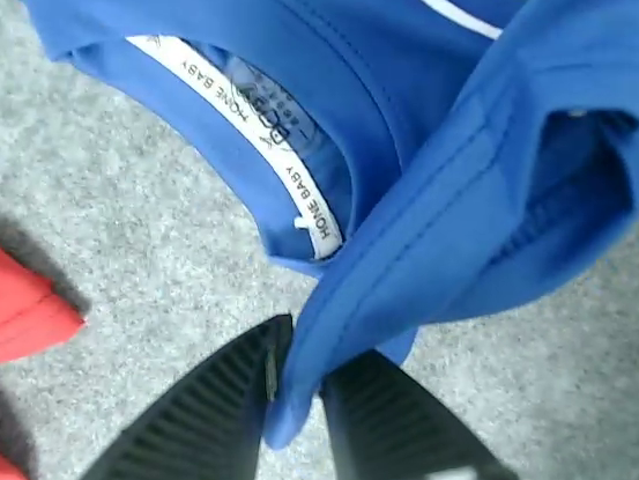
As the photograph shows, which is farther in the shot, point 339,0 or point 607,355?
point 607,355

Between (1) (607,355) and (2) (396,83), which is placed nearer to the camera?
(2) (396,83)

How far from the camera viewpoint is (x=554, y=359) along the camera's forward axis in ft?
0.649

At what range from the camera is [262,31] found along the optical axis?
0.500ft

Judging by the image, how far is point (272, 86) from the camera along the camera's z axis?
15.8 centimetres

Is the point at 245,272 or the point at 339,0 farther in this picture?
the point at 245,272

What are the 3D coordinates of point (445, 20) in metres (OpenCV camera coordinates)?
(0.037, -0.064, 0.153)

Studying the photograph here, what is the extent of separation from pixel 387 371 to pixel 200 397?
0.126ft

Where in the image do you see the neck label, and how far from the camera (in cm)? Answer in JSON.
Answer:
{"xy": [272, 149], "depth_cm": 16.2}

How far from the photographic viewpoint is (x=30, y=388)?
0.713ft

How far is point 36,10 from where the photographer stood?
0.157m

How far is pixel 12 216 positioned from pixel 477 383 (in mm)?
186

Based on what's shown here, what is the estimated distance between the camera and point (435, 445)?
8.8 centimetres

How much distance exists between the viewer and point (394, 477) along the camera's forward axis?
83 millimetres

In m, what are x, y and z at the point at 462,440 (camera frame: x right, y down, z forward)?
(0.024, 0.034, 0.089)

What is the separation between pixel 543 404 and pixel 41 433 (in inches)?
8.20

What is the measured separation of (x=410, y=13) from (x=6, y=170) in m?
0.148

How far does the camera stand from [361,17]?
0.153 meters
